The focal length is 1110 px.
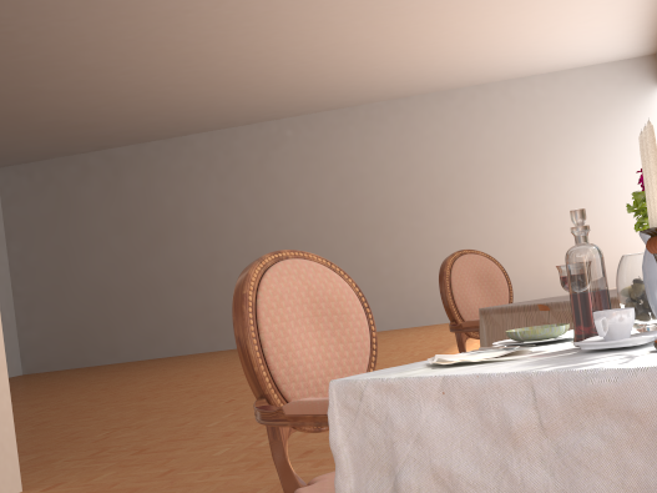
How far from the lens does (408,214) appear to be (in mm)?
19395

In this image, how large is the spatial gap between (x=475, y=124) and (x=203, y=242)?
5.34m

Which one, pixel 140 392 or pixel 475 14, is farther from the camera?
pixel 475 14

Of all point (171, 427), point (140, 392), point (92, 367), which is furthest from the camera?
point (92, 367)

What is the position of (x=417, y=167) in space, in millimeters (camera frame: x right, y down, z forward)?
(1542, -1369, 19359)

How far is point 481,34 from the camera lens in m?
15.1

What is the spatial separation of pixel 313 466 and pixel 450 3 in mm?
8893

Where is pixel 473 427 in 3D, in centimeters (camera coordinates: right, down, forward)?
(21, 26, 162)

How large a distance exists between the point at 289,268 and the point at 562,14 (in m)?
12.9

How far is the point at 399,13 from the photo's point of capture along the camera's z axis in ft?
43.6

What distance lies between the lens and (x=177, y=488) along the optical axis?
203 inches

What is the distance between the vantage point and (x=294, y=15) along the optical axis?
500 inches

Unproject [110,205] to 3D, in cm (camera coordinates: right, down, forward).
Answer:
(-409, -77, 2065)

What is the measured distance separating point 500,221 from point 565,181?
4.16ft

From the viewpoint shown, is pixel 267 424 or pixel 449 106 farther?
pixel 449 106

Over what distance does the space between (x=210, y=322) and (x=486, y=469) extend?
18782 millimetres

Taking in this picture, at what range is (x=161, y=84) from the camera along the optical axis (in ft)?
50.8

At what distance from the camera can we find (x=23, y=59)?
1299cm

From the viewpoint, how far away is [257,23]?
12811 millimetres

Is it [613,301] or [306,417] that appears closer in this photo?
[306,417]

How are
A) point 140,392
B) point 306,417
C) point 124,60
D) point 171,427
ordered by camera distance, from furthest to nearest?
point 124,60 → point 140,392 → point 171,427 → point 306,417

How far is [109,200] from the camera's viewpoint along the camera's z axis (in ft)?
67.8

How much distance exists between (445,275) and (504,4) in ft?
30.5
